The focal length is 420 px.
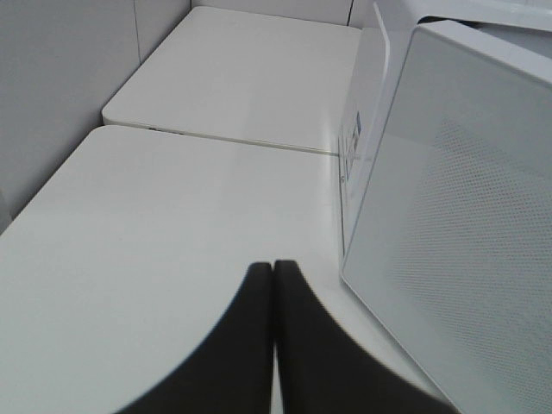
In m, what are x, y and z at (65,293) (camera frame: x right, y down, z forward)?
(-0.185, 0.093, 0.380)

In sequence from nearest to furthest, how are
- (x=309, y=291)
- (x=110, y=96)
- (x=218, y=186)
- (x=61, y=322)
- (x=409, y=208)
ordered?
1. (x=309, y=291)
2. (x=409, y=208)
3. (x=61, y=322)
4. (x=218, y=186)
5. (x=110, y=96)

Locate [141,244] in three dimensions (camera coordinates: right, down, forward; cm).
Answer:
(-13.4, 5.7, 43.3)

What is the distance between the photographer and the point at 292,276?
10.7 centimetres

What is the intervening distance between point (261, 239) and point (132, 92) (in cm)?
38.0

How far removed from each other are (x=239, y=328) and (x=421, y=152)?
23.1 centimetres

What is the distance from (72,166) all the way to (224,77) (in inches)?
13.08

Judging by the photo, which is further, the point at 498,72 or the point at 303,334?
the point at 498,72

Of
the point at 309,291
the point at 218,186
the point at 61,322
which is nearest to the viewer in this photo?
the point at 309,291

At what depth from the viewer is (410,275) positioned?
324 mm

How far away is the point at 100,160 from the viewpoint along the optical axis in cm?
54.0

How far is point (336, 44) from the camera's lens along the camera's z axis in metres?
0.94

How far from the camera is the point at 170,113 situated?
2.125 ft

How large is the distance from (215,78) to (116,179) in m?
0.32

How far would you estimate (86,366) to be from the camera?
0.33 metres

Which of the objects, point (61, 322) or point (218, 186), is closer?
point (61, 322)

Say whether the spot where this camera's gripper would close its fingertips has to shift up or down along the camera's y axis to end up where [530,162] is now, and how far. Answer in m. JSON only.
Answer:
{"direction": "up", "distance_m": 0.045}

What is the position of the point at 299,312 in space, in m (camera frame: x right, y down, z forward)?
(0.005, 0.026, 0.089)

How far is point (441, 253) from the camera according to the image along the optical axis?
0.960 ft

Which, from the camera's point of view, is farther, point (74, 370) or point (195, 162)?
point (195, 162)

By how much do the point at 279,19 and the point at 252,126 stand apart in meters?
0.52

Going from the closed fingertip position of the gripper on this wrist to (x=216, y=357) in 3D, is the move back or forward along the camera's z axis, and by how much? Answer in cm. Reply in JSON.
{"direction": "back", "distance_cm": 4.7}

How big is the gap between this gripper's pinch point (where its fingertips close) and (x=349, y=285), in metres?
0.29

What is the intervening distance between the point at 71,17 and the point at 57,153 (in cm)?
16.9

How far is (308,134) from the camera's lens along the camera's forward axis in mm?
628

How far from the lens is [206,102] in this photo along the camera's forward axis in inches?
26.89

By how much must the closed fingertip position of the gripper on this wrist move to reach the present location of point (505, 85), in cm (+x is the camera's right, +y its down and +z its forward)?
(12.1, -8.5, 10.4)
